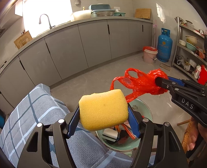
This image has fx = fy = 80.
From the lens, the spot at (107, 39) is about 100.4 cm away.
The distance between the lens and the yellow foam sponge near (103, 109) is 10.1 cm.
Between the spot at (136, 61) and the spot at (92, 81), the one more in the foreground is the spot at (92, 81).
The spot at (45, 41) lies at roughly 64.1 cm from the camera.
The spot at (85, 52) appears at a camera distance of 98.7 cm.
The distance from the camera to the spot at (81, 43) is 89.2 cm.
